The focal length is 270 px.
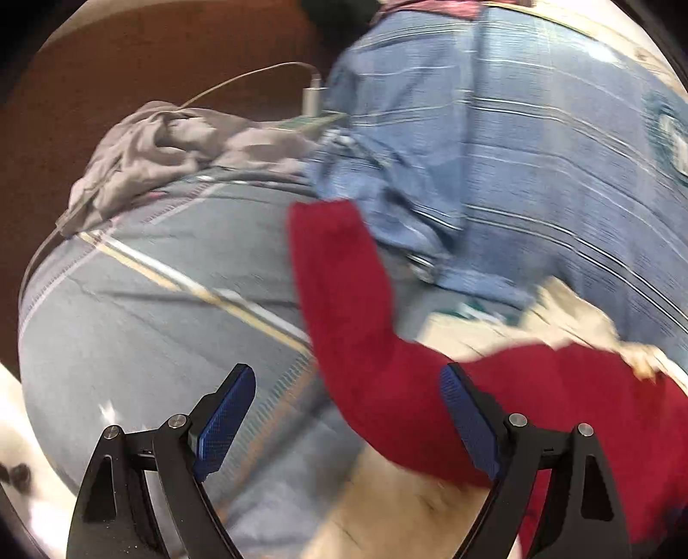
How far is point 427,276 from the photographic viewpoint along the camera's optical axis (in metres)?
0.32

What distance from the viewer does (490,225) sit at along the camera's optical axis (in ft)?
0.94

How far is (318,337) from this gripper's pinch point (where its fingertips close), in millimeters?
72

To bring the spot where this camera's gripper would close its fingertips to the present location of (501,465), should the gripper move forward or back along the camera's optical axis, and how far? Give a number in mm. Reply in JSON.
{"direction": "back", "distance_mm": 78}

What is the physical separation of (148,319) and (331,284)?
145 millimetres

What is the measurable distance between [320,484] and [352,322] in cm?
13.3

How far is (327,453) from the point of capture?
180 mm

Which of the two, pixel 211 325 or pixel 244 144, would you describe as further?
pixel 244 144

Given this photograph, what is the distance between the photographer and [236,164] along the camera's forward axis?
238 mm

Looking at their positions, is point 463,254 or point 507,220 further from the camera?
point 463,254

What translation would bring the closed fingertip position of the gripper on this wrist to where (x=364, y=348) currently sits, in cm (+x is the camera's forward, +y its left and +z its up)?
(8.6, -1.6, -1.3)

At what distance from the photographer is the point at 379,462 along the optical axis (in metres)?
0.17

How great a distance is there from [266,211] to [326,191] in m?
0.07

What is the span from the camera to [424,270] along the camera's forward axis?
1.026 feet

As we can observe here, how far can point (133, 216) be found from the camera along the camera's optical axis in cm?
17.8

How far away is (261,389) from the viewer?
17.0 cm

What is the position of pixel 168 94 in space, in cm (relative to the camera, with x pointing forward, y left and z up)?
(21.3, 22.8, 25.2)

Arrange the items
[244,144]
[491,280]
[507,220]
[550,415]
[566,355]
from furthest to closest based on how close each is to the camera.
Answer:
1. [491,280]
2. [507,220]
3. [244,144]
4. [566,355]
5. [550,415]

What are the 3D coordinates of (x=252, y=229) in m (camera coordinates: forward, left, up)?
(0.215, 0.080, 0.053)

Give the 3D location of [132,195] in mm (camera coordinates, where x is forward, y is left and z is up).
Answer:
(192, 215, 96)

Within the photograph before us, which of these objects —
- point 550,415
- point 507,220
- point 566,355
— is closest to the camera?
point 550,415

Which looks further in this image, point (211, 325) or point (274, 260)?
point (274, 260)

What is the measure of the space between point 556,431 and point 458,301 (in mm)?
278

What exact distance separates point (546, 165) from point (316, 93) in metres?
0.35

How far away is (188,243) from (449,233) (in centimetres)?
27.4

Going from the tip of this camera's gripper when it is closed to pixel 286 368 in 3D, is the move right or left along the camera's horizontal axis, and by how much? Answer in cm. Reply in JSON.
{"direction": "left", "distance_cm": 4.3}

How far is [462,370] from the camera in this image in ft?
0.33
